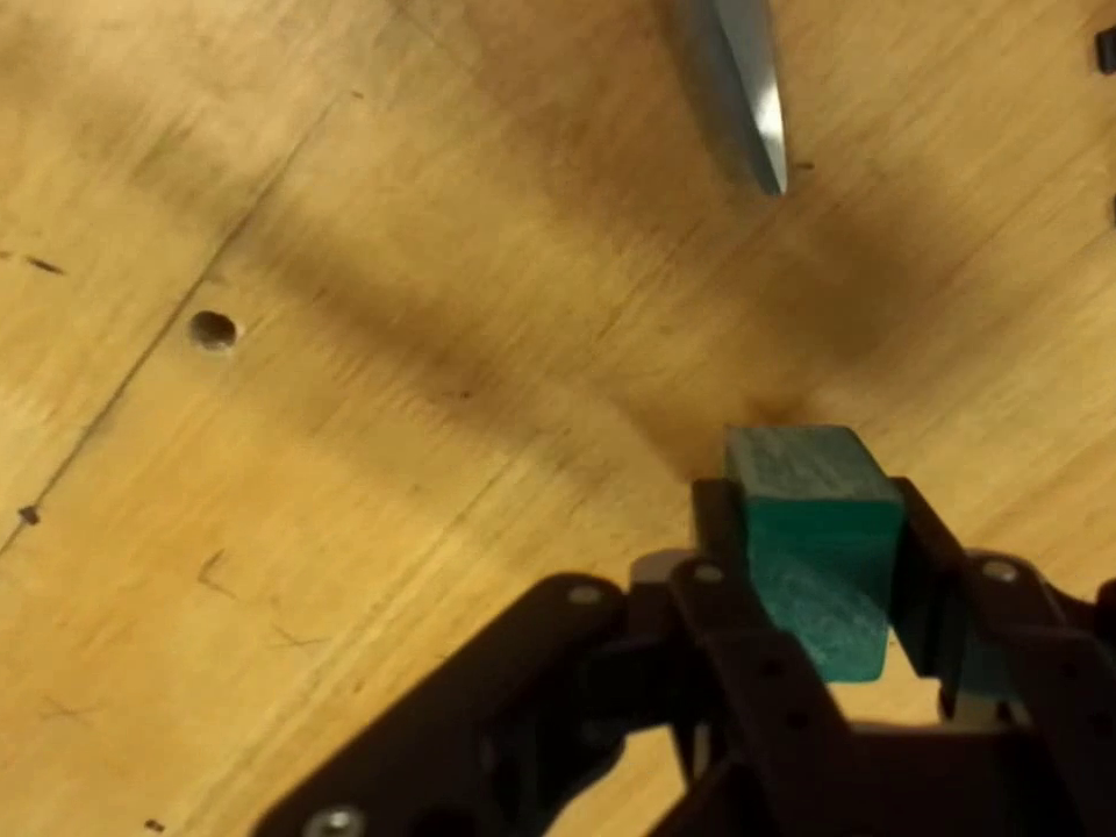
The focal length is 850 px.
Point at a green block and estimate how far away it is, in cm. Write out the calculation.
Pixel: (820, 565)
Endpoints: (801, 427), (857, 683)
Size in the image = √((857 - 801)² + (683 - 427)²) = 262 px
True size ≈ 5.2 cm
Depth = focal length × true size / size in the image = 850 × 5.2 / 262 = 16.9 cm
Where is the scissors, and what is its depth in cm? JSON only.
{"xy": [749, 88], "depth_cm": 16.1}
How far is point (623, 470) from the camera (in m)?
0.204
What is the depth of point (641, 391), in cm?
19.4
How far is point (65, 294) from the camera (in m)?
0.172
